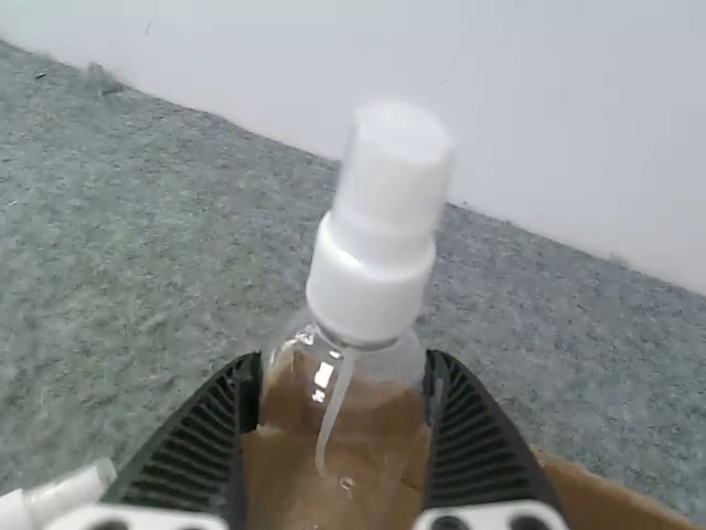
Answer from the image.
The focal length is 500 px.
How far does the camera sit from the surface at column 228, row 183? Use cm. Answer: About 30.9 centimeters.
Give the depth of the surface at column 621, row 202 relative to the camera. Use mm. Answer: About 285 millimeters.
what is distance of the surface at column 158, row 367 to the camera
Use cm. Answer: About 21.3 centimeters.
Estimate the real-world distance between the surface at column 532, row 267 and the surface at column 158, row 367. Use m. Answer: About 0.202 meters.
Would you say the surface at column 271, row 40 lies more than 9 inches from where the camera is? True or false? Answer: True.
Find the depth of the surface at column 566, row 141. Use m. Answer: About 0.279 meters.
